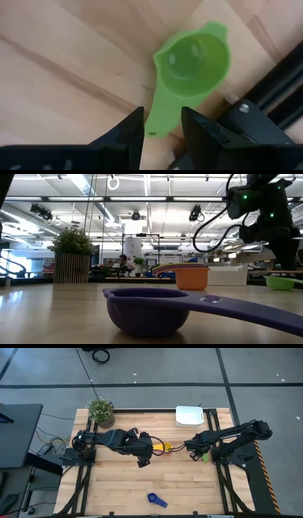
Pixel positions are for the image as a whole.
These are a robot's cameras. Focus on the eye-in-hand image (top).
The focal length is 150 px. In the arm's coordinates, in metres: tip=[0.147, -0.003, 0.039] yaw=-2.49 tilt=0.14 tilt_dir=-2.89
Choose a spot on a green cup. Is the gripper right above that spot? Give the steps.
Green cup: pixel (194, 61)
Going straight down, the gripper lands at: (158, 95)
Offset right in the picture ≈ 0.039 m
Offset up in the picture ≈ 0.023 m
Picture right, in the arm's axes = (cos(yaw), sin(yaw)) = (cos(-2.49), sin(-2.49)) = (-0.795, -0.606)
Picture up, in the arm's axes = (-sin(yaw), cos(yaw)) = (0.606, -0.795)
Move = offset right * picture right + offset up * picture up = 0.039 * (-0.795, -0.606) + 0.023 * (0.606, -0.795) = (-0.017, -0.042) m
Target = tip + move = (0.147, -0.003) + (-0.017, -0.042) = (0.130, -0.045) m
Distance to move = sqrt((-0.017)^2 + (-0.042)^2) = 0.045 m
Lined up (within 0.02 m)? 0.045 >= 0.02, so no
